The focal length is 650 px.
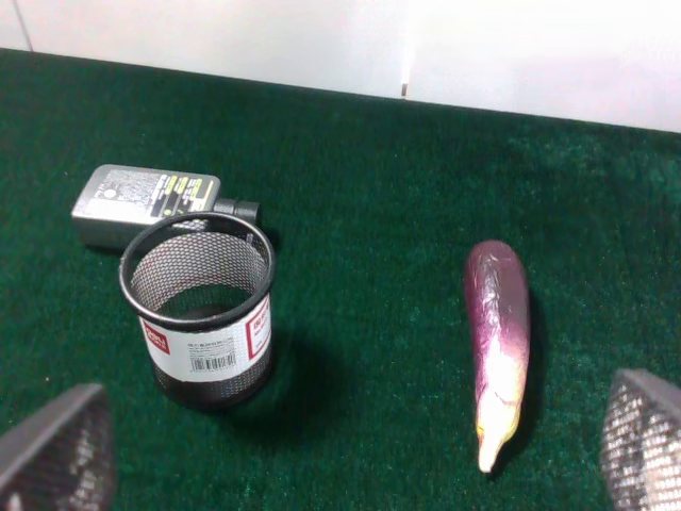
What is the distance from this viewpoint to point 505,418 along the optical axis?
402 millimetres

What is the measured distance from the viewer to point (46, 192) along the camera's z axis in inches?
21.54

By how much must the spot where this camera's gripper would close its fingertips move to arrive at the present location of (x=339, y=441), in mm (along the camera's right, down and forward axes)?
(-4, 87, 290)

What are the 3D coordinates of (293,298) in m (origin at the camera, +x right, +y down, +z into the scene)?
(-0.037, 0.032, 0.486)

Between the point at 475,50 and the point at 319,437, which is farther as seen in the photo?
the point at 475,50

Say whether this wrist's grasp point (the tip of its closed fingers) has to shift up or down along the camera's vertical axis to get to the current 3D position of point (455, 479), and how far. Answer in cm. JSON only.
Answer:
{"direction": "down", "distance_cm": 10.6}

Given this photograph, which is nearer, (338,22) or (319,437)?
(319,437)

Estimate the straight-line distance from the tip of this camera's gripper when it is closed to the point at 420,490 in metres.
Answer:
0.297

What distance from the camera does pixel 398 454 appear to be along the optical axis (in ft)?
1.336

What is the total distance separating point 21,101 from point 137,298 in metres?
0.357

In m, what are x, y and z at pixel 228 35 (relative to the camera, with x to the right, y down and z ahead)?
(-0.114, -0.220, 0.650)

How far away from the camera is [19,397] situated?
0.419m

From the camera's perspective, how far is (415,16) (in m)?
0.616

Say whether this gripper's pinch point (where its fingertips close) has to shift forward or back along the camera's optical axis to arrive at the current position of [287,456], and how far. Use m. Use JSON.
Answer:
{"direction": "forward", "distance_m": 0.282}

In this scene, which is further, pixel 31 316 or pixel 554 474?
pixel 31 316

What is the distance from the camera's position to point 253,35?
647 millimetres

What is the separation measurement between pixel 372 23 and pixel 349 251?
9.60 inches

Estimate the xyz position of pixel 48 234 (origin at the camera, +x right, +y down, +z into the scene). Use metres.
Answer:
(-0.232, -0.017, 0.515)

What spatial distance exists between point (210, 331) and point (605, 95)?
19.26 inches

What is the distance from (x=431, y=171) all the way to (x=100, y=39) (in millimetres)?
366

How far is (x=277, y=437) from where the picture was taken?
1.347ft

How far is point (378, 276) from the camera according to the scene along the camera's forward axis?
506mm

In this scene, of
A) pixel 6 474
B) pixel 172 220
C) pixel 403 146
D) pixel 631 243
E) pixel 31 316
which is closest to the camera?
pixel 6 474

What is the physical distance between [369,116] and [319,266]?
20.8cm

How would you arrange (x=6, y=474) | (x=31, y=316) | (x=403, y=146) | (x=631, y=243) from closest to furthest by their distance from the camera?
(x=6, y=474) → (x=31, y=316) → (x=631, y=243) → (x=403, y=146)

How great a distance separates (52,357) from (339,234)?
0.231 metres

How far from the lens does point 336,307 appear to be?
482 mm
